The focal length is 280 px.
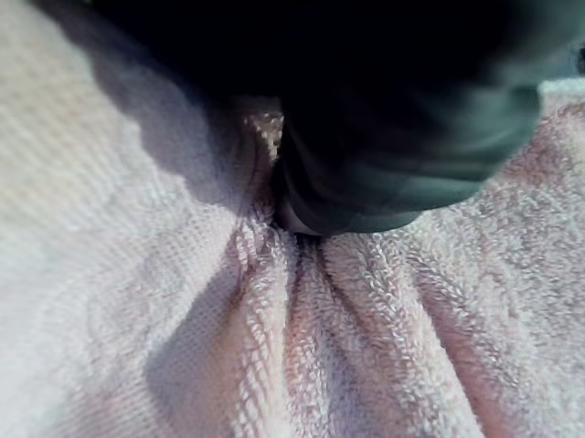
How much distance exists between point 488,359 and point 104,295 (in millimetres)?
109

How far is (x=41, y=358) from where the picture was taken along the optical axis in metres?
0.071

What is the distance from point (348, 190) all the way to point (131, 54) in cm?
6.1

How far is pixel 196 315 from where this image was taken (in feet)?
0.248

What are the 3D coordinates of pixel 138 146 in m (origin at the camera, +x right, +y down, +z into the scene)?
(-0.041, -0.021, 0.071)

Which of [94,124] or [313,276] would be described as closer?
[94,124]

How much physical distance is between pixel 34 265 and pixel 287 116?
0.222ft

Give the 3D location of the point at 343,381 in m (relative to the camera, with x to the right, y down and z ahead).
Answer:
(0.012, 0.043, 0.078)

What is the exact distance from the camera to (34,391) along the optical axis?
7.1cm

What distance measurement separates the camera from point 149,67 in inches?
2.74

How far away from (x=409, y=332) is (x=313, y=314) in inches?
1.05

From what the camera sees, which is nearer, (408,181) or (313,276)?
(408,181)

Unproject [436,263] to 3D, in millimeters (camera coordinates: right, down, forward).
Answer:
(42, 10, 84)

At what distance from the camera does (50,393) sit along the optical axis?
7.3 centimetres

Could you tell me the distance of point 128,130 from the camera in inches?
2.68

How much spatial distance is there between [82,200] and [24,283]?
0.074 ft

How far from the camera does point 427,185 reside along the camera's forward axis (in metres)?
0.064

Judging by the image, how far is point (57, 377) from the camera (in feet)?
0.243

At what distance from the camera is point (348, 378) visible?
7.8 centimetres

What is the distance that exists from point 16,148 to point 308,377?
0.084 m
